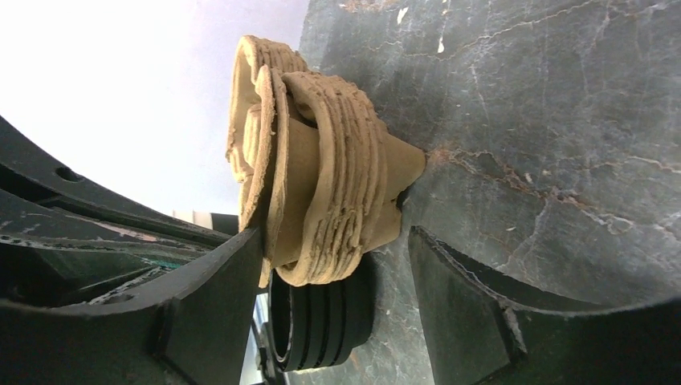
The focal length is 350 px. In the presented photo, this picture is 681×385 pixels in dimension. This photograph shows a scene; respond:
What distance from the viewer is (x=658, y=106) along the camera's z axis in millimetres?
98

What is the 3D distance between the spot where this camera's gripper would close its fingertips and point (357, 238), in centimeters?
1.4

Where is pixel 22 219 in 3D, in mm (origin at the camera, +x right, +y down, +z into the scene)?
(-103, 8, 112)

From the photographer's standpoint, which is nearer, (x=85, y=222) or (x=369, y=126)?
(x=85, y=222)

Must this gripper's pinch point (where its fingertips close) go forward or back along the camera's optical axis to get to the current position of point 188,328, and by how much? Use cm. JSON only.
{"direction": "back", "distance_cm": 7.5}

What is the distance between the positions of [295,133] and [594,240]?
11.2 centimetres

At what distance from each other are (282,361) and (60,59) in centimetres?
41.3

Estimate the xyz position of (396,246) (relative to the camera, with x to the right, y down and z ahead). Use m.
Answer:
(0.035, 0.032, 0.212)

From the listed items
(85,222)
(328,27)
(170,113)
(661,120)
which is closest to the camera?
(661,120)

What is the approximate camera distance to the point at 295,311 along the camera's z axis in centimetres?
20.1

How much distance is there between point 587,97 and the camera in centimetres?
11.5

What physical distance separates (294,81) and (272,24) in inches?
13.28

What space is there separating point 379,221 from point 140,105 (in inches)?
15.77

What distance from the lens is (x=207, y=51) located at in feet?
1.417

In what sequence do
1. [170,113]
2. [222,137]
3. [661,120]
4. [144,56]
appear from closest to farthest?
[661,120]
[144,56]
[170,113]
[222,137]

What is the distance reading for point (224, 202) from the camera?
23.28 inches

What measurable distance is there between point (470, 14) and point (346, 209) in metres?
0.108

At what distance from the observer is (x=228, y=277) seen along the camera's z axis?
102 mm

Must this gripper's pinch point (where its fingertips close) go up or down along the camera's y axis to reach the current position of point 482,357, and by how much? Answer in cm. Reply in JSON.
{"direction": "down", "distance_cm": 1.8}

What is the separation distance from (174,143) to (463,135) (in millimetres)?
444

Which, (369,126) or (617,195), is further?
(369,126)

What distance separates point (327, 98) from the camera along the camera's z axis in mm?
147

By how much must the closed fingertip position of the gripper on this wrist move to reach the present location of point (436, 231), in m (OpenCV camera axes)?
(0.052, 0.003, 0.030)

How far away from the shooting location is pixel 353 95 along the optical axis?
16.3 cm

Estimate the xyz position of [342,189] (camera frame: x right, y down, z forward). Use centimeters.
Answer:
(0.2, -0.2, 14.5)

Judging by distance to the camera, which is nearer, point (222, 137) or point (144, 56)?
point (144, 56)

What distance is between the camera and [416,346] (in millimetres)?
192
